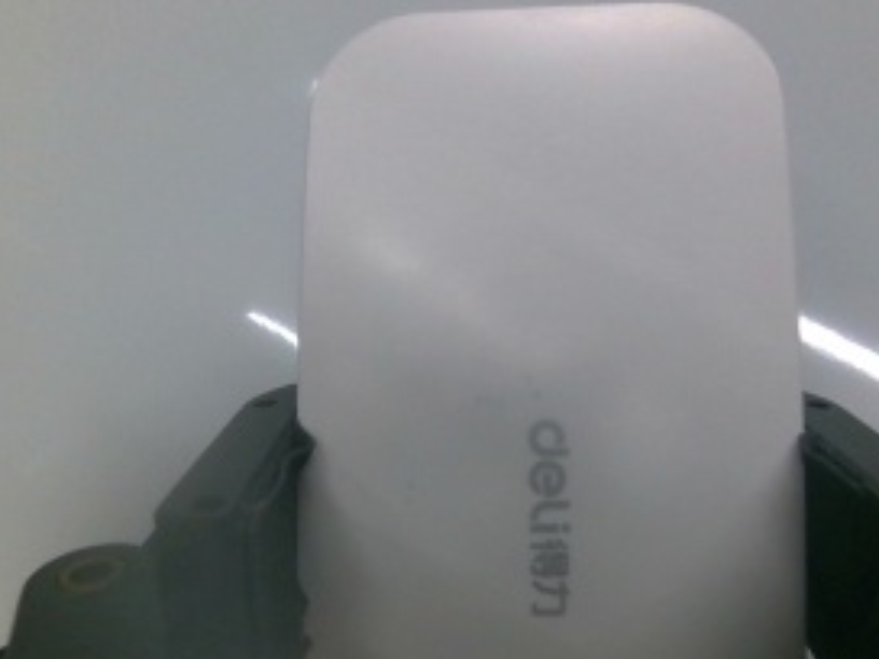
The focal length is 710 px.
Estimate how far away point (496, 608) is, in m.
0.081
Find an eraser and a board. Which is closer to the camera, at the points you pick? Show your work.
Eraser: pixel (547, 402), depth ≈ 8.2 cm
Board: pixel (30, 208), depth ≈ 16.6 cm
Compare the depths: 8.2 < 16.6
Closer to the camera: eraser
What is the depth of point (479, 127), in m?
0.085
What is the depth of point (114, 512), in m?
0.154
